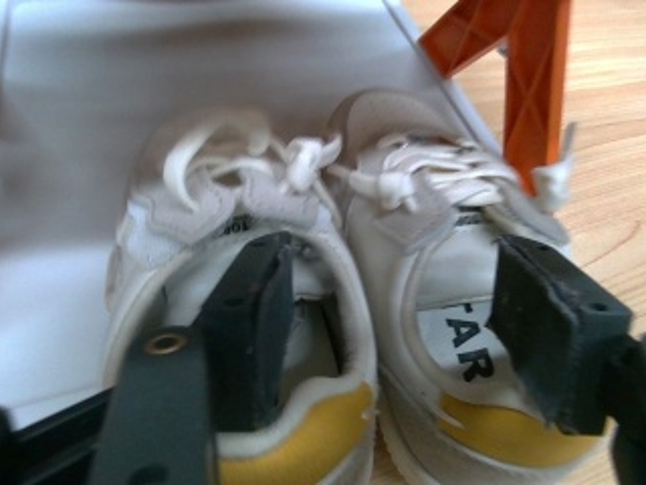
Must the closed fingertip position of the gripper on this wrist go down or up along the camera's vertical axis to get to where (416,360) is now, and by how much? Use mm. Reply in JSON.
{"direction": "down", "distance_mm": 18}

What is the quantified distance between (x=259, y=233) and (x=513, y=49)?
15.3cm

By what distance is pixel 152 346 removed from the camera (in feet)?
0.22

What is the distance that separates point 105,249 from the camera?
0.17 metres

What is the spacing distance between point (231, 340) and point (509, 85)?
18.3cm

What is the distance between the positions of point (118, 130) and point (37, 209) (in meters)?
0.05

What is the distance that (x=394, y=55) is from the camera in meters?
0.26

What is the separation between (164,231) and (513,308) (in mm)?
77

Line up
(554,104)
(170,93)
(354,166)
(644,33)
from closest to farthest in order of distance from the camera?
(354,166) → (554,104) → (170,93) → (644,33)

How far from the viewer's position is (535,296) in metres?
0.08

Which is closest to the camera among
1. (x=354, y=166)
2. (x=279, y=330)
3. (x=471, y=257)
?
(x=279, y=330)

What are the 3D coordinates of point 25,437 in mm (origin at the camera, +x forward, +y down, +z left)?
(59, 25, 38)

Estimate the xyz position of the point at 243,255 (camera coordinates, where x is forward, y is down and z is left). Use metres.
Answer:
(0.089, 0.003, 0.016)

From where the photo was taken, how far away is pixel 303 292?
105 millimetres

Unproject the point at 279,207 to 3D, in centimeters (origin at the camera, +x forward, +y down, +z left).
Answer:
(10.6, -0.8, 1.0)

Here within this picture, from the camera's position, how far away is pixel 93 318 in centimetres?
15.9

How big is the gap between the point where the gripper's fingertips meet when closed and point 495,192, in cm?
3.7

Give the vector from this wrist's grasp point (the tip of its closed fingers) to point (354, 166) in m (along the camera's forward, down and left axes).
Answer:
(0.033, -0.032, 0.007)

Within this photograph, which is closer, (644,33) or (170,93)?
(170,93)

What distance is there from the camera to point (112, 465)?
0.151 ft

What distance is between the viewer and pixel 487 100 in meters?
0.26

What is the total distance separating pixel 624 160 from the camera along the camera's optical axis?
0.24 meters

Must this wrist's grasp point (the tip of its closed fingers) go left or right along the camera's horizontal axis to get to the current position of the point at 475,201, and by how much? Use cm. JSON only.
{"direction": "right", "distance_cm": 2.3}

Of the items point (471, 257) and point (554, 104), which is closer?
point (471, 257)

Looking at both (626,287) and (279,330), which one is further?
(626,287)

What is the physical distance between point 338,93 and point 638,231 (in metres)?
0.17
